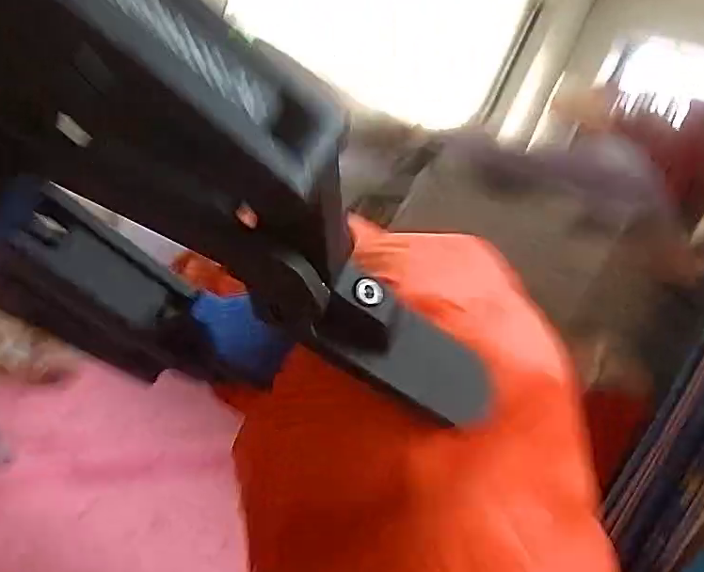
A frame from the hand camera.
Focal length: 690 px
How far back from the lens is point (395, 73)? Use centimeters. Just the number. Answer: 72.7
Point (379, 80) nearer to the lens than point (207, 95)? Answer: no
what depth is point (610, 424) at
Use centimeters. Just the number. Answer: 42.6
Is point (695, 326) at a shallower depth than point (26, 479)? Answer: no
